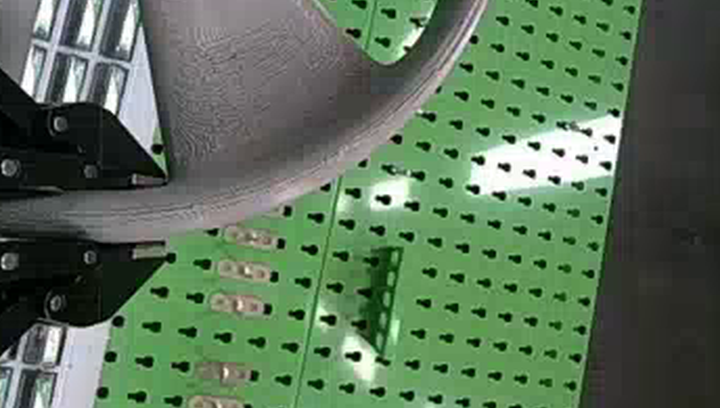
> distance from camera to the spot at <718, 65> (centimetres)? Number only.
98
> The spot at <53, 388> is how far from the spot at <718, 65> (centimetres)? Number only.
130
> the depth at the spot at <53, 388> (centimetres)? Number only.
46
